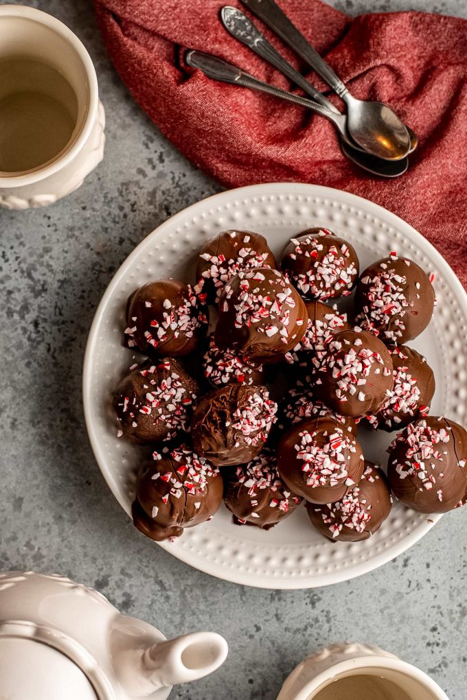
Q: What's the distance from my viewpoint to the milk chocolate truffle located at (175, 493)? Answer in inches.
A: 18.9 inches
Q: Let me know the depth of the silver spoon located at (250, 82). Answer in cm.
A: 54.3 centimeters
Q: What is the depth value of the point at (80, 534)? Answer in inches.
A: 21.3 inches
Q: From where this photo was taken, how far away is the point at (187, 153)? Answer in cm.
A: 55.1 centimeters
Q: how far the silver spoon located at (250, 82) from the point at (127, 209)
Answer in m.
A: 0.095 meters
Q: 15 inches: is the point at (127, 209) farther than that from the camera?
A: yes
